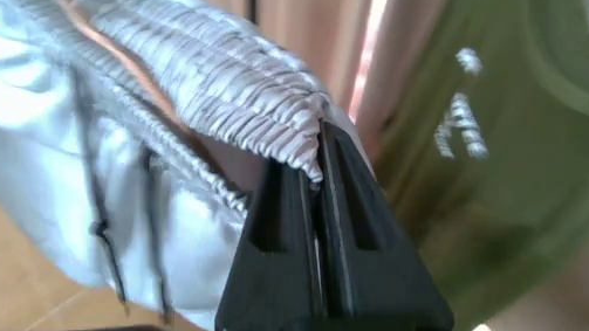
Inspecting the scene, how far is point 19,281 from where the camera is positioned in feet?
3.437

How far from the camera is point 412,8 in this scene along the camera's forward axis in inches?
24.39

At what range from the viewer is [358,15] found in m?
0.676

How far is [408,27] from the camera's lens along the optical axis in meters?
0.644

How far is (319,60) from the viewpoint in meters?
0.817

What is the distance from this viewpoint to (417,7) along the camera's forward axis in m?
0.616

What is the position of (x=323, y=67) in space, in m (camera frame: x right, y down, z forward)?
(0.064, -0.214, 0.824)

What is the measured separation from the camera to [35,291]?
103.3 cm

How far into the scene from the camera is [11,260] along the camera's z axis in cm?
107.8

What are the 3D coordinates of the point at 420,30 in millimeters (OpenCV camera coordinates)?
(214, -227, 638)

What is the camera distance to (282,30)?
33.16 inches
